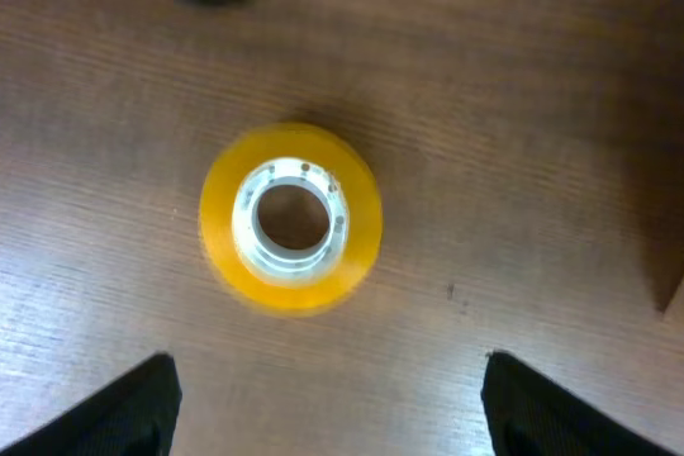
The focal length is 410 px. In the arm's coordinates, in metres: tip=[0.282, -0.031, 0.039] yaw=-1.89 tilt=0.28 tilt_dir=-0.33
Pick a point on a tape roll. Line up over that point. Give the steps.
Tape roll: pixel (289, 280)
Going straight down, the gripper lands at: (333, 297)
Gap right in the image ≈ -0.014 m
Gap up in the image ≈ 0.012 m
Image right, in the arm's axes = (cos(yaw), sin(yaw)) = (cos(-1.89), sin(-1.89)) = (-0.314, -0.949)
Image up, in the arm's axes = (-sin(yaw), cos(yaw)) = (0.949, -0.314)
Move = gap right × image right + gap up × image up = -0.014 × (-0.314, -0.949) + 0.012 × (0.949, -0.314) = (0.016, 0.010) m
New position = tip + move = (0.282, -0.031) + (0.016, 0.010) = (0.298, -0.021) m
Distance to move = √(0.016² + 0.010²) = 0.019 m
Lined up before the move (within 0.02 m)? 0.019 < 0.02, so yes
